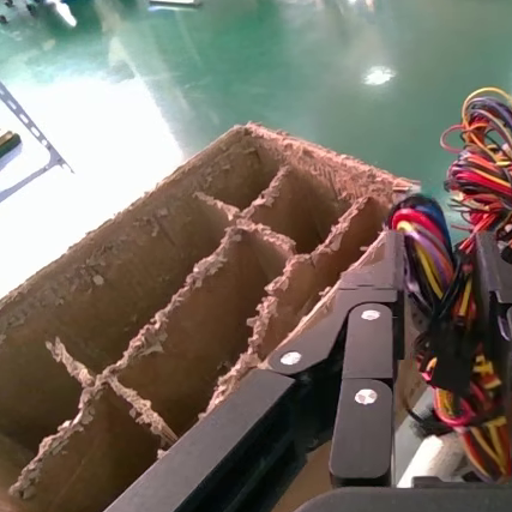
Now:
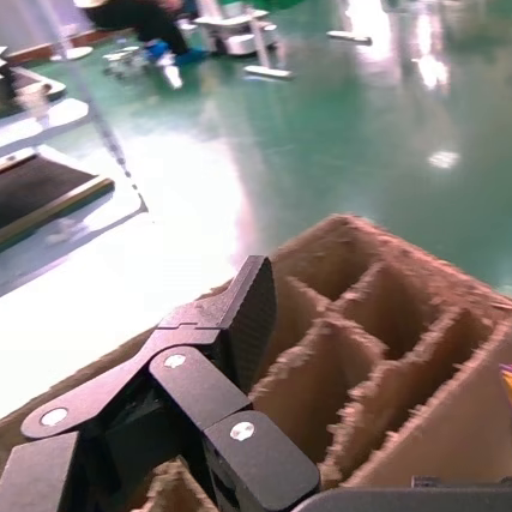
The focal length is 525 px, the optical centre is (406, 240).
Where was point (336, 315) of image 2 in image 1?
[245, 222]
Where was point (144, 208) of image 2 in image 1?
[59, 159]
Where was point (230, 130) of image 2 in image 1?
[142, 68]
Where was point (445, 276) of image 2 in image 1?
[347, 169]
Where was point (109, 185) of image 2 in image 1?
[14, 139]
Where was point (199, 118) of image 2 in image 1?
[105, 59]
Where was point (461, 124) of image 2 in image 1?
[388, 36]
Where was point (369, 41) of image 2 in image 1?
out of view
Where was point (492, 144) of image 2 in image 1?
[418, 53]
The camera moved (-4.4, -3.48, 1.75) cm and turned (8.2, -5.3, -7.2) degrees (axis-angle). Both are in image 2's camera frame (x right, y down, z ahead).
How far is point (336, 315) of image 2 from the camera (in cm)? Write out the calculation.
In image 1: (245, 222)
Lens distortion: small
With the camera's turn undone = (245, 222) rotated by (-8.2, 5.3, 7.2) degrees = (295, 280)
Shift in x = 295 − 336 = -41 px
Pixels from centre = 295 − 406 = -111 px
Depth = (focal length × move right − pixels from centre × move ahead) ÷ shift = (525 × (-4.4) − (-111) × 1.75) ÷ (-41) = (-2310 − (-194.25)) ÷ (-41) = -2115.75 ÷ (-41) = 51.6 cm
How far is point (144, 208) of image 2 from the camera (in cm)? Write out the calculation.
In image 1: (59, 159)
Lens distortion: too large to triangulate
Depth by eye ≈ 185.0 cm
